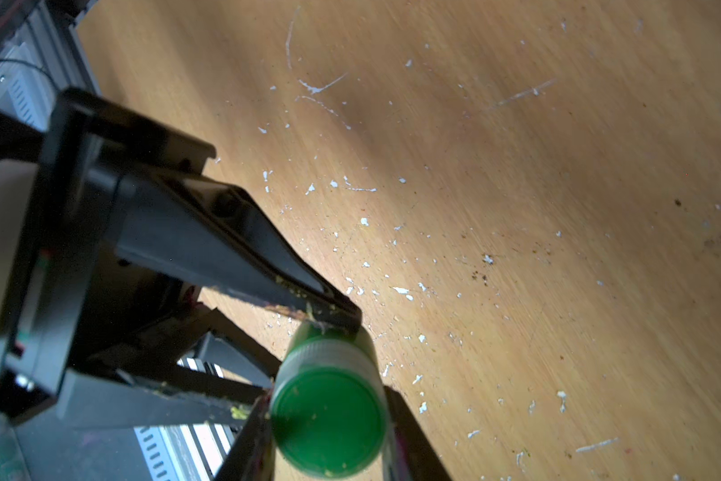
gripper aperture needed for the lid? 29mm.
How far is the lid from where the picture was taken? 78mm.
